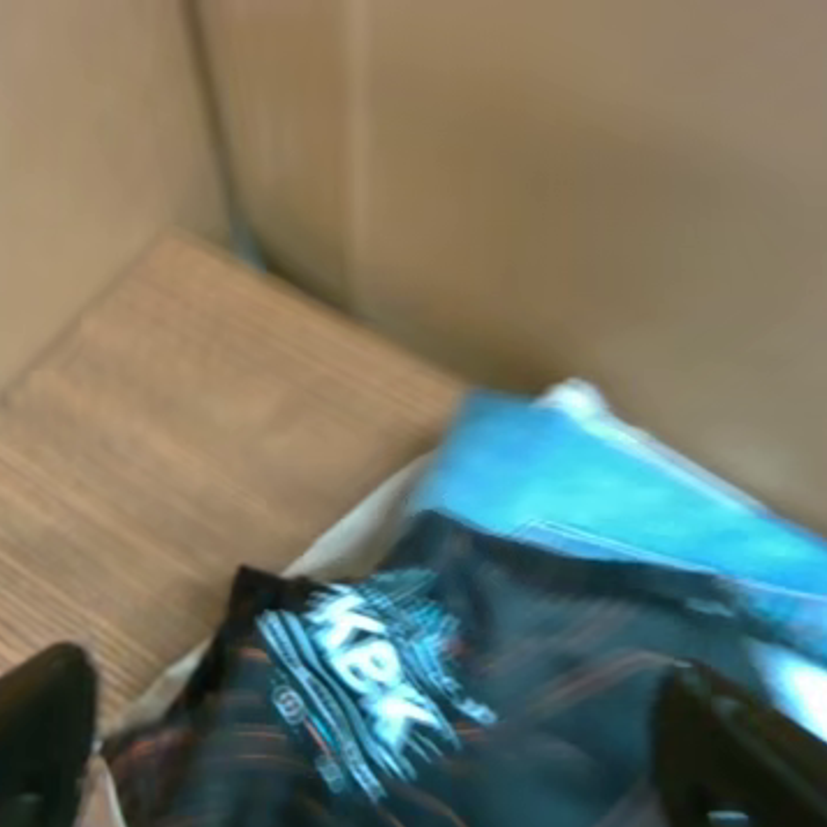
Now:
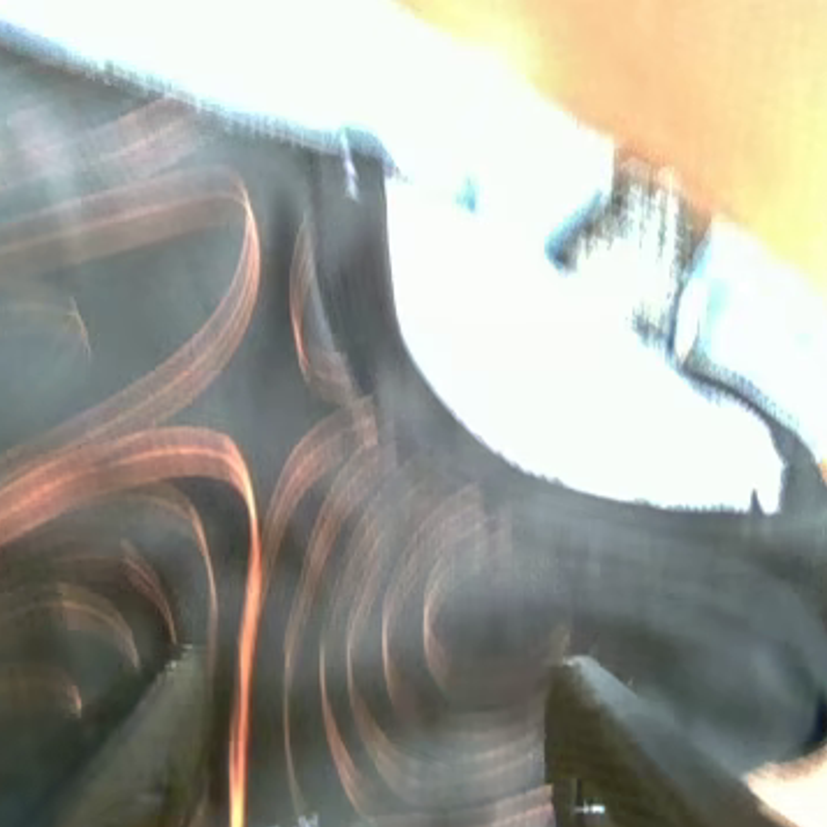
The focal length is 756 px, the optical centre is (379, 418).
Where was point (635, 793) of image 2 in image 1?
on the gripper
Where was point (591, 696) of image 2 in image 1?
on the gripper
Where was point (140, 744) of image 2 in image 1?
on the gripper
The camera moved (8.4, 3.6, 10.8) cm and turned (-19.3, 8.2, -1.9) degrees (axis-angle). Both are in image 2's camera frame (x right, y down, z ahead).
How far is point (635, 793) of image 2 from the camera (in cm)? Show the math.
Match in image 1: it moves with the camera, so can't triangulate
Depth by eye ≈ 6.5 cm
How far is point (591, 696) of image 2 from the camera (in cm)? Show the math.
Match in image 1: it moves with the camera, so can't triangulate
Depth by eye ≈ 7.9 cm
